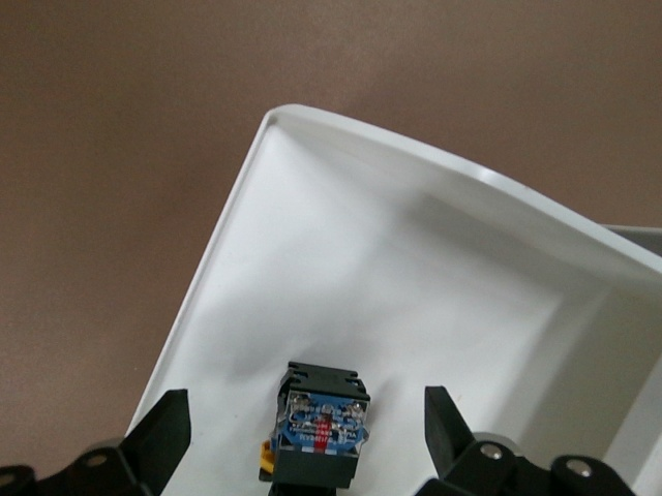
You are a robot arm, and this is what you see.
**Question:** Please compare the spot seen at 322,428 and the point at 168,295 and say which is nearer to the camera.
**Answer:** Of the spot seen at 322,428 and the point at 168,295, the one in front from the camera's view is the spot seen at 322,428.

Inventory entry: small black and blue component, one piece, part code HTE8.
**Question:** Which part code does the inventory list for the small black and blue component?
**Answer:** The listed part code is HTE8.

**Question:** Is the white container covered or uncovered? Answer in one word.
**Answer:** Uncovered

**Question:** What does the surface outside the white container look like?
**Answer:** It is a plain brown surface.

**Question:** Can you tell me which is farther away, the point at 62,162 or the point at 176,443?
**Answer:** Measured from the camera, the farther of the point at 62,162 and the point at 176,443 is the point at 62,162.

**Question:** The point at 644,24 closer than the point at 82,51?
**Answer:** no

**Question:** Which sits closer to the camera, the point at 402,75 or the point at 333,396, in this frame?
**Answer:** When the point at 402,75 and the point at 333,396 are compared by distance to the camera, the closer is the point at 333,396.

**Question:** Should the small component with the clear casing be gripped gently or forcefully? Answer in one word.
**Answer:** Gently

